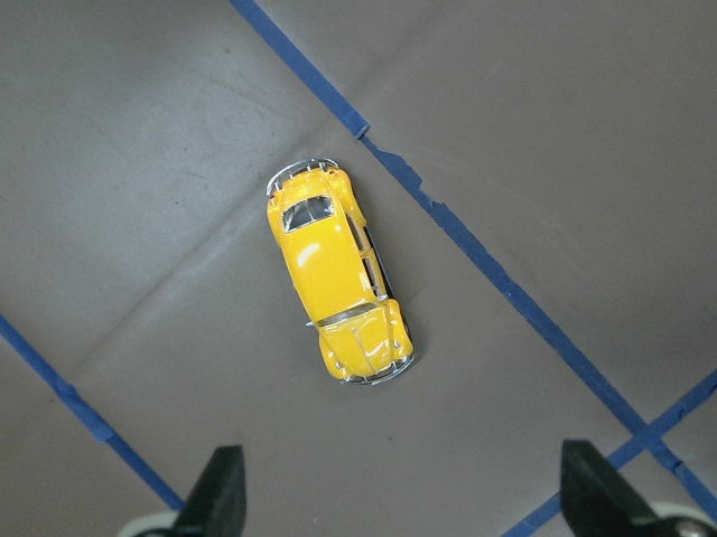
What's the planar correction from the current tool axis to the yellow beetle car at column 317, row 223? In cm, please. 3.3 cm left, 6.9 cm up.
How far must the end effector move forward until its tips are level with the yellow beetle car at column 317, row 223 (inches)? Around 4.0 in.
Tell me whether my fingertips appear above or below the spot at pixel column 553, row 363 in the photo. Below.
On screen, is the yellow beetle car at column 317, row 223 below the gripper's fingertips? No.
